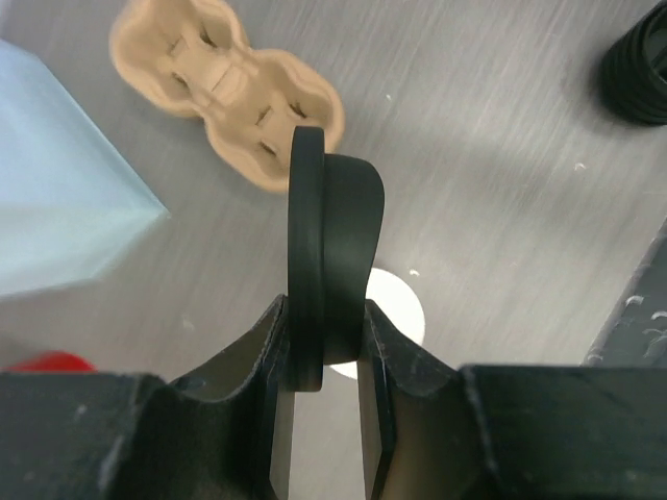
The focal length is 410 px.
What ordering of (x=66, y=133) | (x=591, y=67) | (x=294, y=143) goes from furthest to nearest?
(x=591, y=67)
(x=66, y=133)
(x=294, y=143)

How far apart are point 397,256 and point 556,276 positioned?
0.512 ft

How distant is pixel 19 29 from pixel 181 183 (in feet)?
0.773

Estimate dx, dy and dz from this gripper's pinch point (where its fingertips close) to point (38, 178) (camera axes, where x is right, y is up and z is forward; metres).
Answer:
(-0.194, 0.067, 0.120)

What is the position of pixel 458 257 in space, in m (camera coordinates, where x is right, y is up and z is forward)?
(0.122, -0.006, 0.405)

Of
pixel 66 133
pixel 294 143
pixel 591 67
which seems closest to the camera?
pixel 294 143

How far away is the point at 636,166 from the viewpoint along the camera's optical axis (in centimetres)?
38.6

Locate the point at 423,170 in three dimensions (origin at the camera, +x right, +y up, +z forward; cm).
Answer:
(8.8, 8.0, 40.2)

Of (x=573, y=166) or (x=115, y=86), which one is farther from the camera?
(x=115, y=86)

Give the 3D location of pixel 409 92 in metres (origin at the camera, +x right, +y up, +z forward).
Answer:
(0.073, 0.156, 0.398)

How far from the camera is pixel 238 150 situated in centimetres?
35.1

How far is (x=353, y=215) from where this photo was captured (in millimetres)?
114

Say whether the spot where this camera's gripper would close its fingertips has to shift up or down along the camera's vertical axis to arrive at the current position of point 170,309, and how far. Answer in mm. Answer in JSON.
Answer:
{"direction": "down", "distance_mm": 43}

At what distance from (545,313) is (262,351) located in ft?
1.269

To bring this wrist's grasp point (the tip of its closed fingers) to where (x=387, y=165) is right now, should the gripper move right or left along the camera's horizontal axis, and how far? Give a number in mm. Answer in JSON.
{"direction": "right", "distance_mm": 55}

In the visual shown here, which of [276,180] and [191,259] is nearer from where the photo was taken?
[276,180]

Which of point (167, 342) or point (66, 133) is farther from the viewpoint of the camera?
point (167, 342)

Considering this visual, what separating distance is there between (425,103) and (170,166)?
0.870 ft

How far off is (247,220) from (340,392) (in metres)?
0.201

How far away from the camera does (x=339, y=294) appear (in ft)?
0.364

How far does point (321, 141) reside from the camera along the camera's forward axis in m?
0.118

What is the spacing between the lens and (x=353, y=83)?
40.1 centimetres

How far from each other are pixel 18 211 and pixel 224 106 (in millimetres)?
175

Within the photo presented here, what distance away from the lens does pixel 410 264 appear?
0.409 meters

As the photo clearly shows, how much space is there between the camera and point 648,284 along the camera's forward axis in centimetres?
39.2

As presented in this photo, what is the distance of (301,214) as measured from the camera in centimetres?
10.4

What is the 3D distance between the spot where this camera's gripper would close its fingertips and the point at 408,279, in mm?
272
